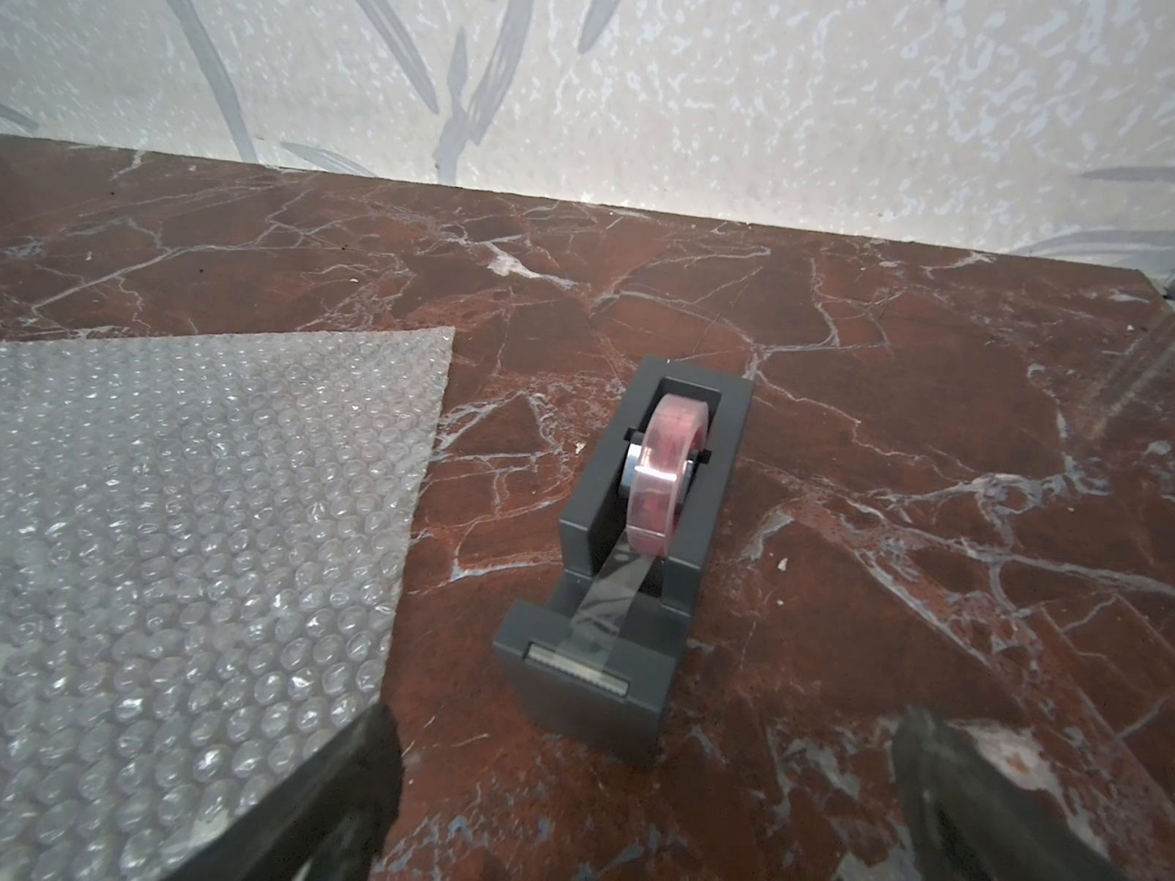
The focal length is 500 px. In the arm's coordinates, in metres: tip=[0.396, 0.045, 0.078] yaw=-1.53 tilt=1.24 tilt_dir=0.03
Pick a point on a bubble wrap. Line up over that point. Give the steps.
Bubble wrap: pixel (182, 535)
Where the gripper would land: (638, 806)
Error right in the image: about -0.186 m
Error up in the image: about 0.083 m
Image right, in the arm's axes = (cos(yaw), sin(yaw)) = (cos(-1.53), sin(-1.53)) = (0.041, -0.999)
Image up, in the arm's axes = (-sin(yaw), cos(yaw)) = (0.999, 0.041)
Move = error right * image right + error up * image up = -0.186 * (0.041, -0.999) + 0.083 * (0.999, 0.041) = (0.075, 0.189) m
New position = tip + move = (0.396, 0.045) + (0.075, 0.189) = (0.471, 0.234) m
Length of the move = sqrt(0.075^2 + 0.189^2) = 0.203 m
Lined up before the move (within 0.02 m)? 0.203 >= 0.02, so no
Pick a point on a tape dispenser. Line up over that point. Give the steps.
Tape dispenser: pixel (623, 578)
Where the gripper would land: (638, 806)
Error right in the image: about -0.005 m
Error up in the image: about 0.037 m
Image right, in the arm's axes = (cos(yaw), sin(yaw)) = (cos(-1.53), sin(-1.53)) = (0.041, -0.999)
Image up, in the arm's axes = (-sin(yaw), cos(yaw)) = (0.999, 0.041)
Move = error right * image right + error up * image up = -0.005 * (0.041, -0.999) + 0.037 * (0.999, 0.041) = (0.037, 0.007) m
New position = tip + move = (0.396, 0.045) + (0.037, 0.007) = (0.433, 0.052) m
Length of the move = sqrt(0.037^2 + 0.007^2) = 0.038 m
Lined up before the move (within 0.02 m)? 0.038 >= 0.02, so no
